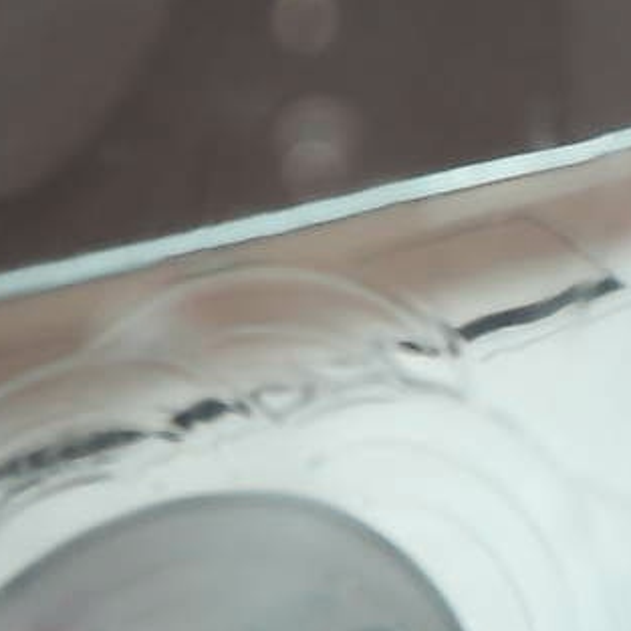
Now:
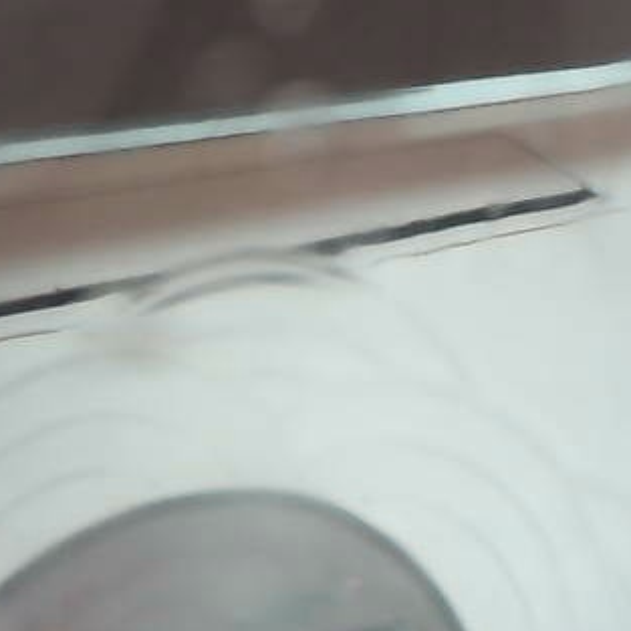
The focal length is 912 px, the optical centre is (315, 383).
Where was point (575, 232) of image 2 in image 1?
[601, 329]
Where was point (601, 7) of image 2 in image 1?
[615, 74]
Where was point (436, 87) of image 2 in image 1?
[451, 169]
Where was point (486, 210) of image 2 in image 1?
[512, 310]
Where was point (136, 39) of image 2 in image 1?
[148, 162]
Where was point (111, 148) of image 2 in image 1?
[131, 264]
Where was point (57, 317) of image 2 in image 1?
[85, 471]
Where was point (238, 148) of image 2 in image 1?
[257, 252]
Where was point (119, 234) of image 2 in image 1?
[143, 366]
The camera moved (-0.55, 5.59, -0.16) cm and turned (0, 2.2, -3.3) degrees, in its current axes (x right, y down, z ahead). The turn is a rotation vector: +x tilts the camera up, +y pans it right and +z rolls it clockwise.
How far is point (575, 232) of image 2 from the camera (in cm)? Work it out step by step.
Match in image 1: (601, 329)
Lens distortion: small
Without the rotation = (601, 329) rotated by (0, -2.2, 3.3) degrees = (566, 345)
Shift in y = 345 − 232 = 113 px
Pixels from centre = 345 − 383 = -38 px
Depth = (focal length × move down − pixels from centre × move ahead) / shift = (912 × 5.59 − (-38) × (-0.16)) / 113 = (5098.08 − 6.08) / 113 = 5092 / 113 = 45.1 cm
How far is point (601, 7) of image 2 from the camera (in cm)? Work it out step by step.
Match in image 1: (615, 74)
Lens distortion: small
Without the rotation = (615, 74) rotated by (0, -2.2, 3.3) degrees = (594, 94)
Shift in y = 94 − 7 = 87 px
Pixels from centre = 94 − 383 = -289 px
Depth = (focal length × move down − pixels from centre × move ahead) / shift = (912 × 5.59 − (-289) × (-0.16)) / 87 = (5098.08 − 46.24) / 87 = 5051.84 / 87 = 58.1 cm
